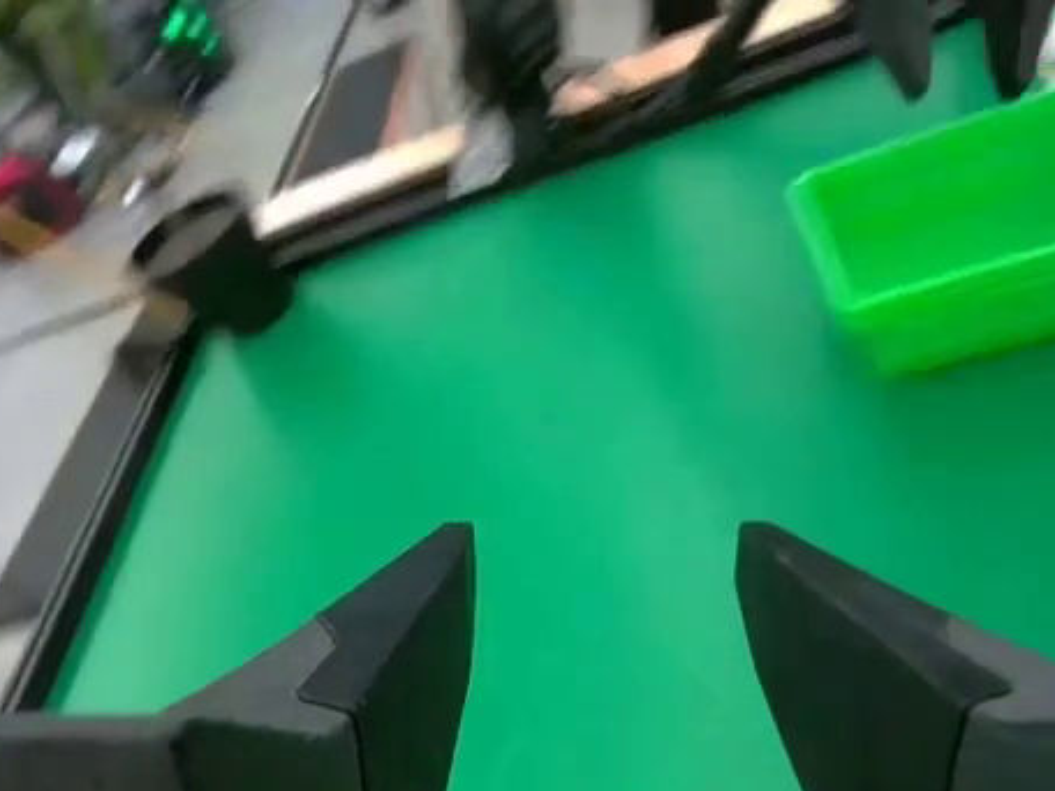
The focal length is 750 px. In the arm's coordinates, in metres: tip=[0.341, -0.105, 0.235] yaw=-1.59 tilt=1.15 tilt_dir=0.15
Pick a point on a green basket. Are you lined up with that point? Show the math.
Green basket: pixel (1023, 294)
Where the gripper would land if lowered straight down: below the image
Error right in the image: about 0.158 m
Error up in the image: about 0.222 m
Image right, in the arm's axes = (cos(yaw), sin(yaw)) = (cos(-1.59), sin(-1.59)) = (-0.019, -1.000)
Image up, in the arm's axes = (-sin(yaw), cos(yaw)) = (1.000, -0.019)
Move = error right * image right + error up * image up = 0.158 * (-0.019, -1.000) + 0.222 * (1.000, -0.019) = (0.219, -0.162) m
Target = tip + move = (0.341, -0.105) + (0.219, -0.162) = (0.560, -0.267) m
Distance to move = sqrt(0.219^2 + (-0.162)^2) = 0.272 m
Lined up (within 0.02 m)? 0.272 >= 0.02, so no
